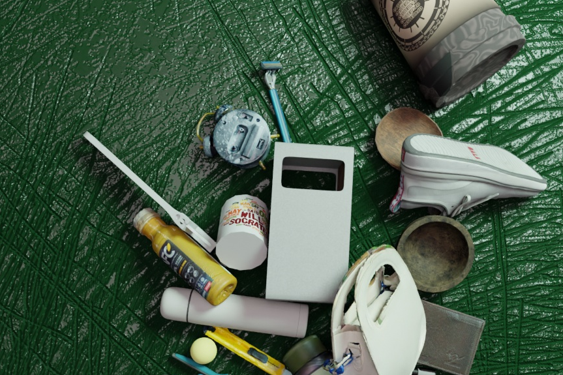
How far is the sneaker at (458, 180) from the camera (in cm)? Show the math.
Edges: (400, 173), (547, 183)
Physical size across the line of sight ≈ 23.3 cm
Apparent size = √((547 - 400)² + (183 - 173)²) = 147 px
Focal length ≈ 600 px
Distance from the camera = focal length × physical size / apparent size = 600 × 23.3 / 147 = 95.1 cm
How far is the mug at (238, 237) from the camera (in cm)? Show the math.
Edges: (242, 194), (242, 270)
Physical size across the line of sight ≈ 11.6 cm
Apparent size = 270 - 194 = 76 px
Distance from the camera = focal length × physical size / apparent size = 600 × 11.6 / 76 = 91.6 cm
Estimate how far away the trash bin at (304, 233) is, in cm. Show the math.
Edges: (315, 144), (306, 302)
Physical size across the line of sight ≈ 24.1 cm
Apparent size = √((315 - 306)² + (302 - 144)²) = 158 px
Distance from the camera = focal length × physical size / apparent size = 600 × 24.1 / 158 = 91.5 cm
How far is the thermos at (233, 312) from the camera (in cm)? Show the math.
Edges: (160, 302), (307, 321)
Physical size across the line of sight ≈ 22.9 cm
Apparent size = √((307 - 160)² + (321 - 302)²) = 148 px
Distance from the camera = focal length × physical size / apparent size = 600 × 22.9 / 148 = 92.8 cm
